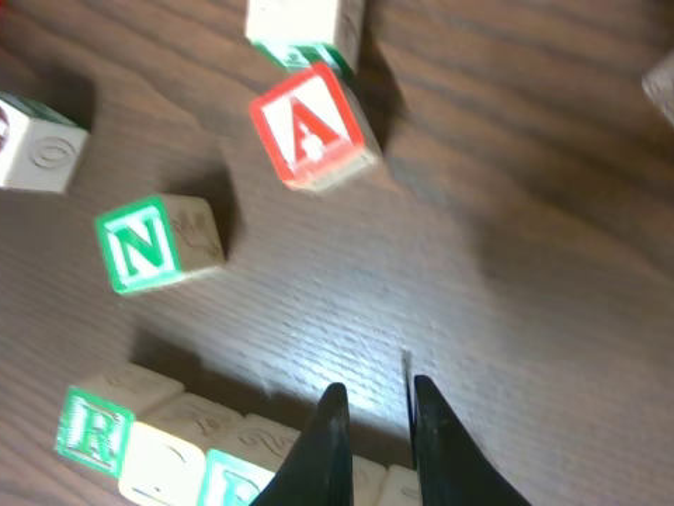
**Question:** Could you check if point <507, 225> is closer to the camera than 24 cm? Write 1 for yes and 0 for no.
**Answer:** 1

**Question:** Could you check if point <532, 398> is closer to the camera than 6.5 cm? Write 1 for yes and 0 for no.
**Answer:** 0

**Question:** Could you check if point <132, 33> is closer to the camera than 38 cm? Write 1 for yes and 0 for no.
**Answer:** 1

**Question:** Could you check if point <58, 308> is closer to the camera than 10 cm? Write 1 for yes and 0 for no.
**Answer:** 0

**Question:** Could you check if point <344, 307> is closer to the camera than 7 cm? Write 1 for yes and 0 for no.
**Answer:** 0

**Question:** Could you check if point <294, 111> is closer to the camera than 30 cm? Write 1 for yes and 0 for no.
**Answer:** 1

